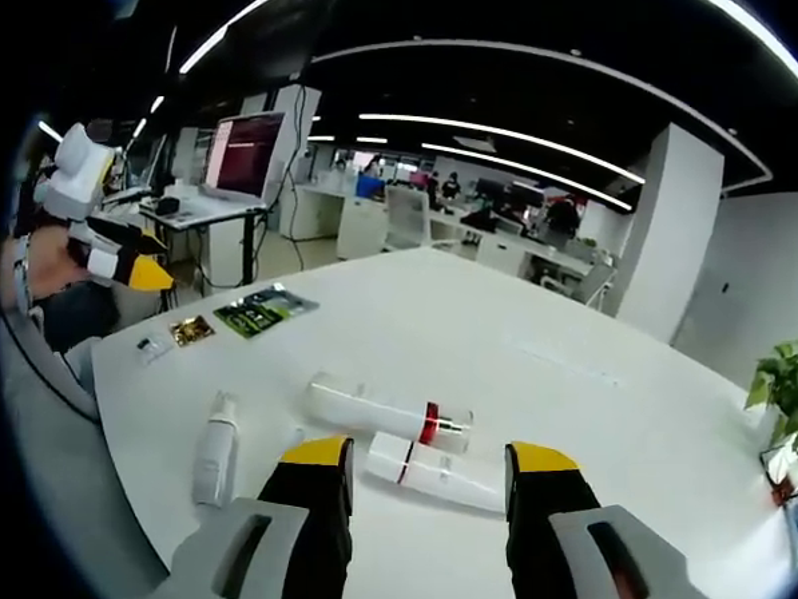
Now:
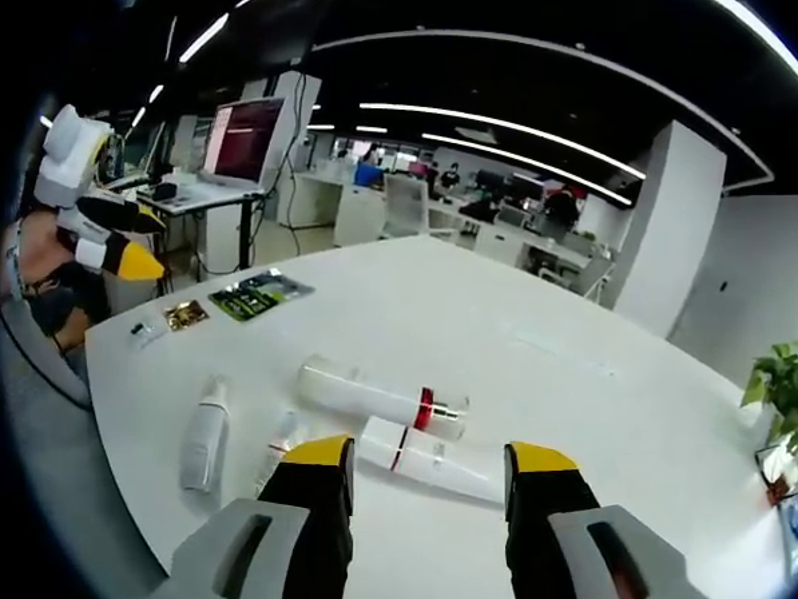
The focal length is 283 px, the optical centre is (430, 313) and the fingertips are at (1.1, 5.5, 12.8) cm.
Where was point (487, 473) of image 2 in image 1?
[493, 486]
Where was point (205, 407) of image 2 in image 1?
[214, 423]
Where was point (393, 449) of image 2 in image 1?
[400, 464]
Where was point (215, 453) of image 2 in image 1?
[226, 470]
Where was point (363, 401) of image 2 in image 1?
[370, 417]
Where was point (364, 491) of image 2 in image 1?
[369, 501]
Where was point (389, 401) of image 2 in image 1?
[395, 417]
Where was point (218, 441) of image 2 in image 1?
[228, 458]
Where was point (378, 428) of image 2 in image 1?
[385, 443]
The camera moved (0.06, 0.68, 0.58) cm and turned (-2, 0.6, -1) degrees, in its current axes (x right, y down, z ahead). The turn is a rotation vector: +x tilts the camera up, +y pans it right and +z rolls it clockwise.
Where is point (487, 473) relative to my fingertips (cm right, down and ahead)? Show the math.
In image 1: (493, 486)
Lens distortion: too large to triangulate
Depth ≈ 20.6 cm
Right of the camera ≈ 4.7 cm
Down from the camera ≈ 13.4 cm
From the fingertips = (right, down, depth) − fingertips = (4.7, 13.4, 20.6) − (1.1, 5.5, 12.8) = (3.6, 7.9, 7.8) cm
Between the fingers? no
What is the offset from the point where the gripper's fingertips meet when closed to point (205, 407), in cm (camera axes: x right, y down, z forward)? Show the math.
In image 1: (214, 423)
Lens distortion: too large to triangulate
Depth ≈ 17.3 cm
Right of the camera ≈ -19.1 cm
Down from the camera ≈ 7.9 cm
From the fingertips = (right, down, depth) − fingertips = (-19.1, 7.9, 17.3) − (1.1, 5.5, 12.8) = (-20.2, 2.4, 4.5) cm
Between the fingers? no
